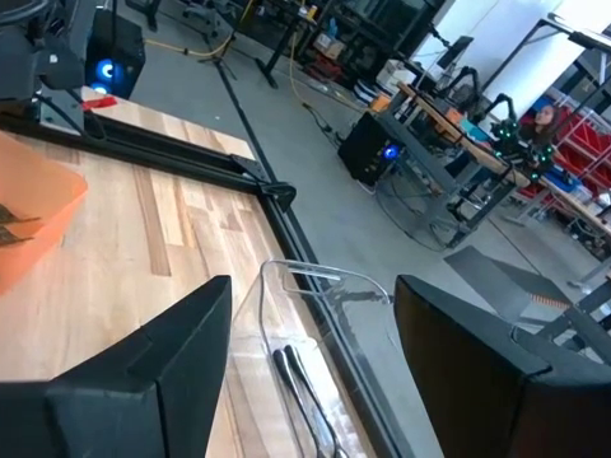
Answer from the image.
Say which is nearer to the lens: the surface at <313, 293> or the surface at <210, 26>.
Depth-wise, of the surface at <313, 293> and the surface at <210, 26>, the nearer is the surface at <313, 293>.

How far back from the lens is the surface at <80, 325>?
By my estimate, the surface at <80, 325> is 0.35 m from the camera.

Which of the surface at <335, 102> or the surface at <415, 247> is the shorter distance from the camera?
Checking the surface at <335, 102> against the surface at <415, 247>, the one with less depth is the surface at <415, 247>.

Is it more than 2 m from the camera to the surface at <210, 19>?
Yes.

how far the surface at <80, 325> from the surface at <210, 19>
distance from the surface at <80, 325> to the surface at <210, 19> is roughly 4.56 m

Checking: how far is the surface at <415, 247> from the surface at <505, 20>?
The real-world distance between the surface at <415, 247> and the surface at <505, 20> is approximately 2.52 m.

How distant is the surface at <313, 293> from the surface at <335, 102>?
From the surface at <335, 102> to the surface at <313, 293> it is 4.79 m.

